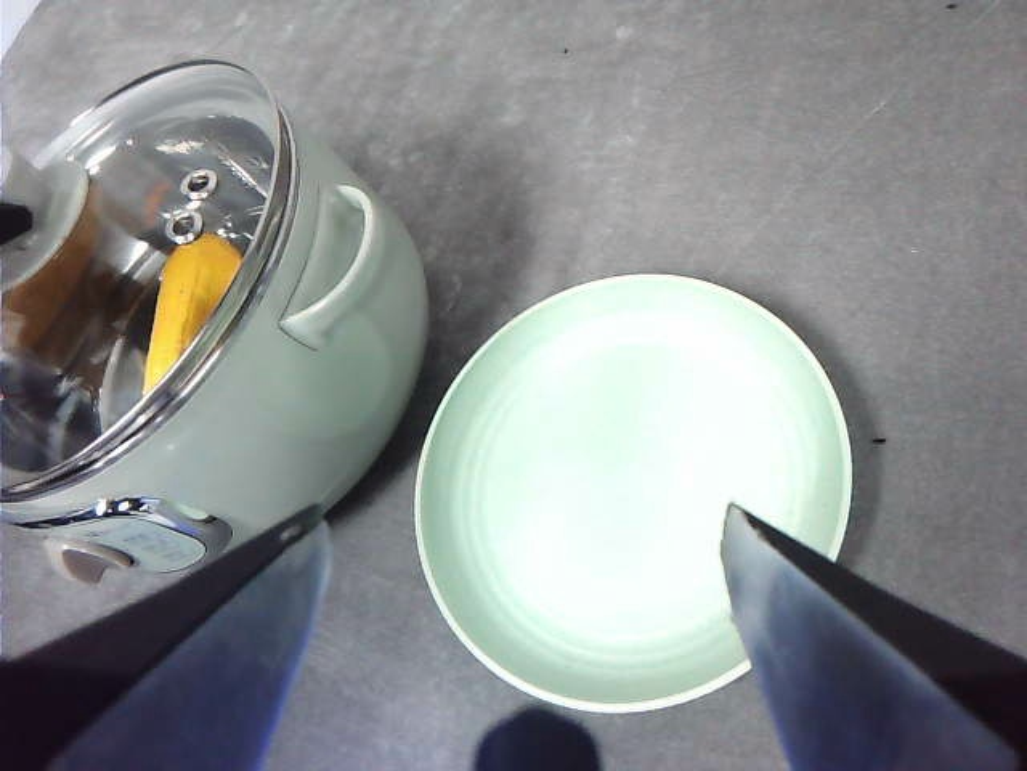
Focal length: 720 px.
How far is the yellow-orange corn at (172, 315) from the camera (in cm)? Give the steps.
Actual size ≈ 8.8 cm
Endpoints: (144, 365), (218, 237)
Apparent size = √((218 - 144)² + (365 - 237)²) = 148 px
Depth = focal length · actual size / apparent size = 720 · 8.8 / 148 = 42.8 cm
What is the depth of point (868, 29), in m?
0.400
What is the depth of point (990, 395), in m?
0.301
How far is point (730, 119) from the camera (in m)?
0.414
